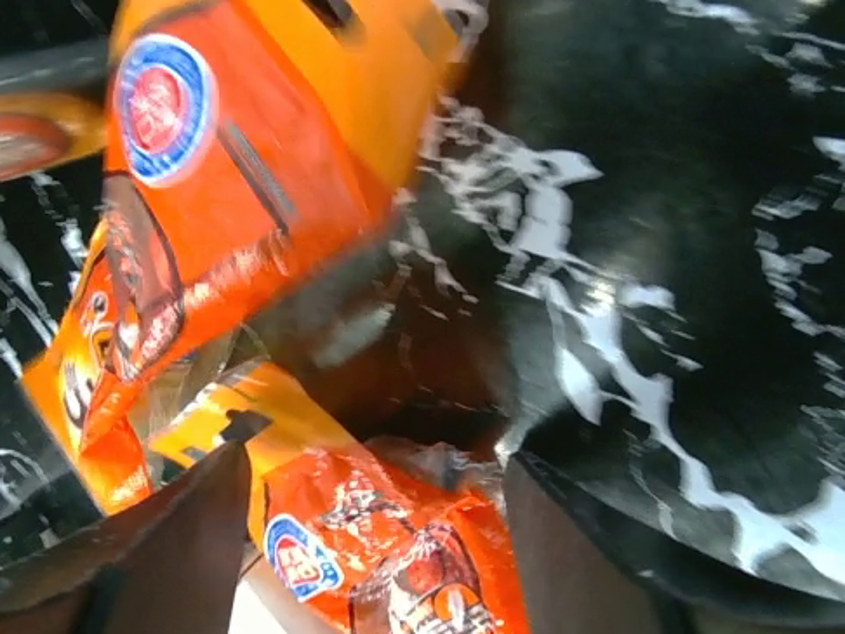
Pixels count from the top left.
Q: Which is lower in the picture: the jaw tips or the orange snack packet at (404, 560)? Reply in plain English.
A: In the picture, the orange snack packet at (404, 560) appears lower than the jaw tips.
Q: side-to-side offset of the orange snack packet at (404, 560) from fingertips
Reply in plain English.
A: Seen from the wrist camera, the orange snack packet at (404, 560) is offset from the fingertips by 0.7 cm to the right.
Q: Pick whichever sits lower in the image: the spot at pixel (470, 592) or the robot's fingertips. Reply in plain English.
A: The spot at pixel (470, 592) is lower in the image.
